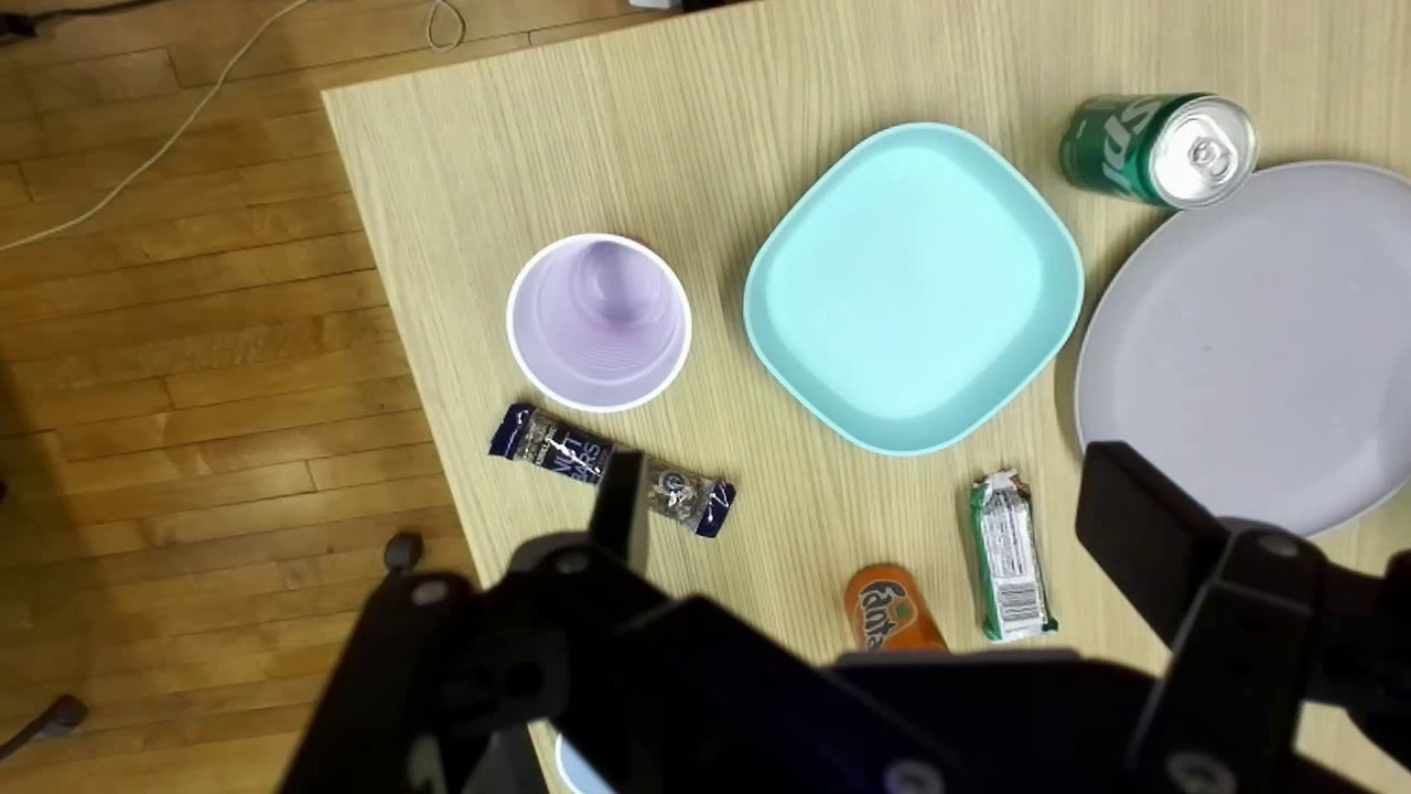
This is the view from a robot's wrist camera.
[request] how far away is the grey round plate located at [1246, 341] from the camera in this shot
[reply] 0.529 meters
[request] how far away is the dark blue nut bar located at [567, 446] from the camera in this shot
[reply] 0.538 meters
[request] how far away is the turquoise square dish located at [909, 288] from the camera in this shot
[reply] 0.521 meters
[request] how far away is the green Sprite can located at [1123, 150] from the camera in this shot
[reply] 0.423 meters
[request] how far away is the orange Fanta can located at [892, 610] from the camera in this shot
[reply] 0.533 meters
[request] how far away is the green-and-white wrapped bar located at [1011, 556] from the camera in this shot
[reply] 0.551 meters
